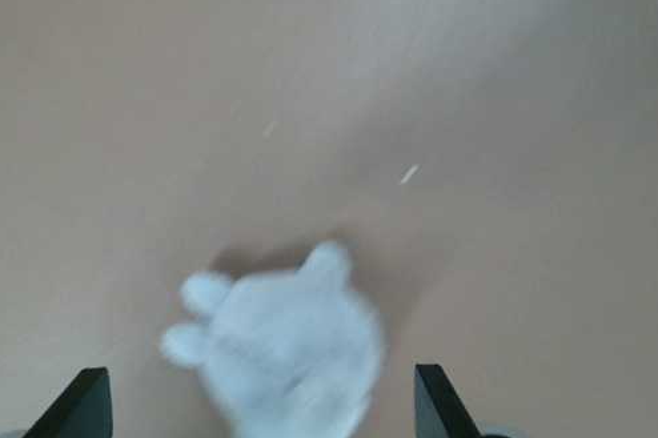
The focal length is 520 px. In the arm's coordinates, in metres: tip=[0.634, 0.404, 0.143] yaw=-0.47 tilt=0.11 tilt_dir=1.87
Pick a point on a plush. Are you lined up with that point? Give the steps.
Plush: at (284, 344)
Going straight down, the gripper lands at: (294, 281)
Error right in the picture: about -0.006 m
Error up in the picture: about -0.033 m
Picture right, in the arm's axes = (cos(yaw), sin(yaw)) = (cos(-0.47), sin(-0.47)) = (0.892, -0.453)
Picture up, in the arm's axes = (-sin(yaw), cos(yaw)) = (0.453, 0.892)
Move = error right * picture right + error up * picture up = -0.006 * (0.892, -0.453) + (-0.033) * (0.453, 0.892) = (-0.020, -0.027) m
Target = tip + move = (0.634, 0.404) + (-0.020, -0.027) = (0.614, 0.377) m
Distance to move = sqrt((-0.020)^2 + (-0.027)^2) = 0.034 m
Lined up (within 0.02 m)? 0.034 >= 0.02, so no
